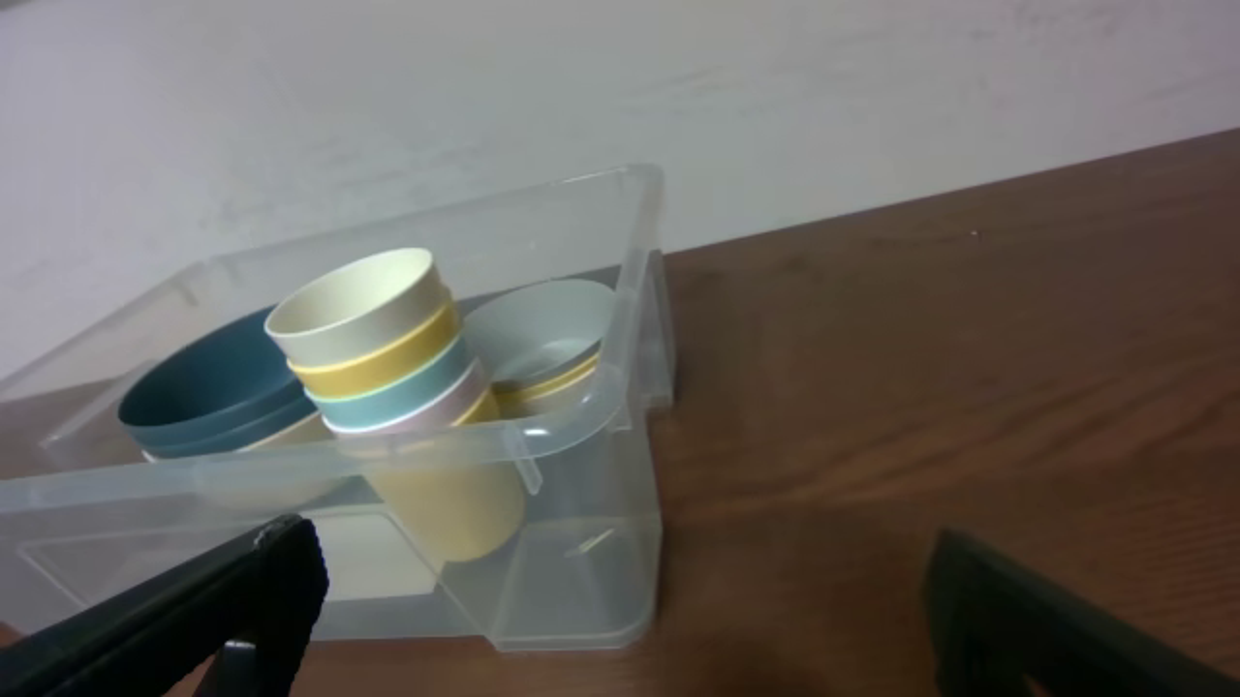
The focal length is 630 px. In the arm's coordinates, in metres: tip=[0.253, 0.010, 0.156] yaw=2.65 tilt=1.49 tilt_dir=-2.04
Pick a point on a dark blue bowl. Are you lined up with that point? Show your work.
Dark blue bowl: at (221, 384)
Spot straight below the gripper: below the image
Error right in the image ≈ -0.310 m
Error up in the image ≈ 0.298 m
Image right, in the arm's axes = (cos(yaw), sin(yaw)) = (cos(2.65), sin(2.65)) = (-0.882, 0.472)
Image up, in the arm's axes = (-sin(yaw), cos(yaw)) = (-0.472, -0.882)
Move = error right * image right + error up * image up = -0.310 * (-0.882, 0.472) + 0.298 * (-0.472, -0.882) = (0.133, -0.409) m
Target = tip + move = (0.253, 0.010) + (0.133, -0.409) = (0.386, -0.399) m
Length of the move = sqrt(0.133^2 + (-0.409)^2) = 0.430 m
Lined up (within 0.02 m)? 0.430 >= 0.02, so no
